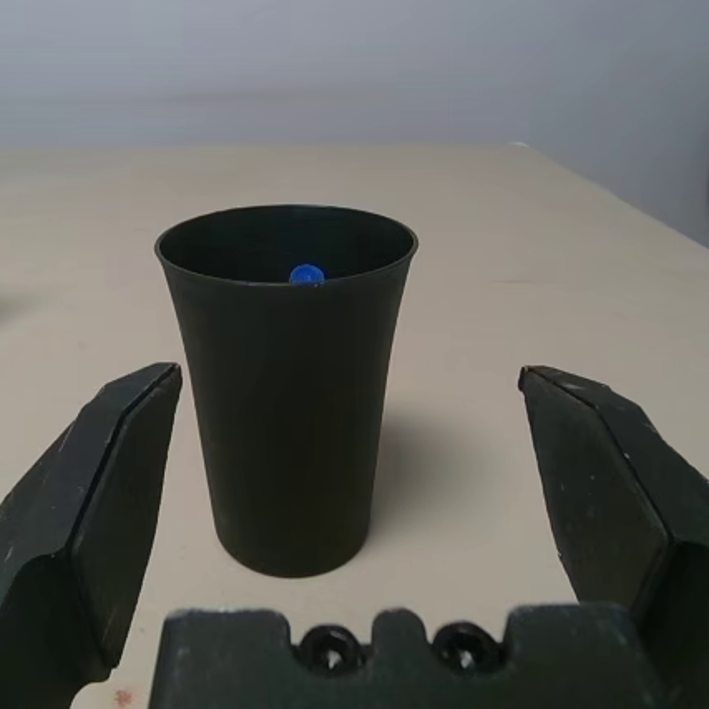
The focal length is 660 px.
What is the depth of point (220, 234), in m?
0.24
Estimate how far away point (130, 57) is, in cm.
127.7
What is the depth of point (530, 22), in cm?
121.7
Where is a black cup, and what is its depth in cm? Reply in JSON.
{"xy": [288, 359], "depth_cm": 18.7}
